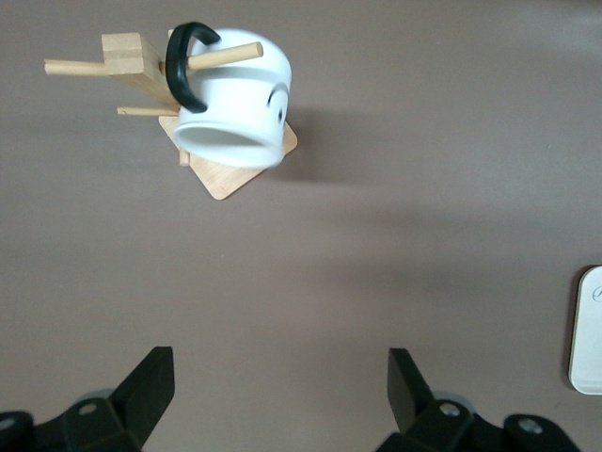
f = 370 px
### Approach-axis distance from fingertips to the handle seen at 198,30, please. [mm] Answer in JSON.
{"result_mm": 110}

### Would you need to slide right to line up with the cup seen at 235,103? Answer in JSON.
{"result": false}

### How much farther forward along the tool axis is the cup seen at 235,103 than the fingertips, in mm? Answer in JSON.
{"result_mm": 127}

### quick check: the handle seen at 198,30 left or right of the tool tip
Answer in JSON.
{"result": "left"}

